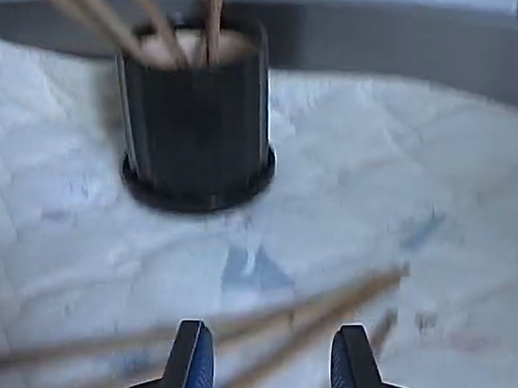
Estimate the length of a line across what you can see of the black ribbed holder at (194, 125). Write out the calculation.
Physical size ≈ 9.7 cm
Edge pixels: (124, 120), (268, 111)
Size in pixels = √((268 − 124)² + (120 − 111)²) = 144 px
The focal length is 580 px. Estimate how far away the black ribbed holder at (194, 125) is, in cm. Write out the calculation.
Distance from the camera = focal length × physical size / size in pixels = 580 × 9.7 / 144 = 39.1 cm
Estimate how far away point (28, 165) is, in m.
0.44
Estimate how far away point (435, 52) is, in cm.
43.3
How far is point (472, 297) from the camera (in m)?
0.32
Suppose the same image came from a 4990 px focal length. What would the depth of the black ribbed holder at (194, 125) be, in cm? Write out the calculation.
Distance from the camera = focal length × physical size / size in pixels = 4990 × 9.7 / 144 = 336.1 cm
